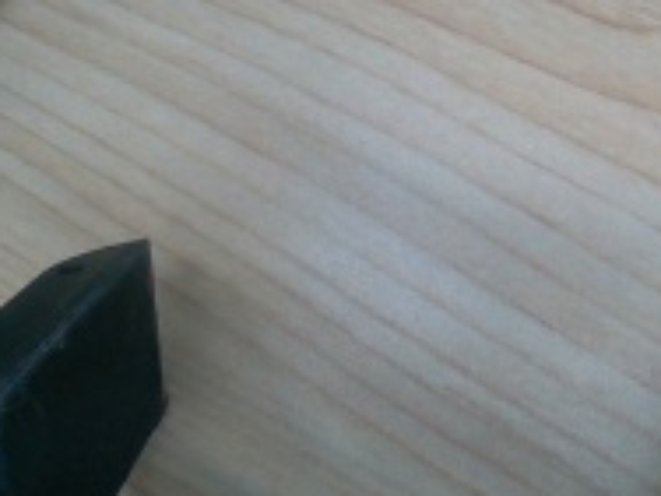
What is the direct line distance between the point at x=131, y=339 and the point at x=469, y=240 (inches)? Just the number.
2.0

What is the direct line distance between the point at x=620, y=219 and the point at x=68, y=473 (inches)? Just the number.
3.2

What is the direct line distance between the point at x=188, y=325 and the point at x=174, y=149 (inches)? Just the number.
1.2

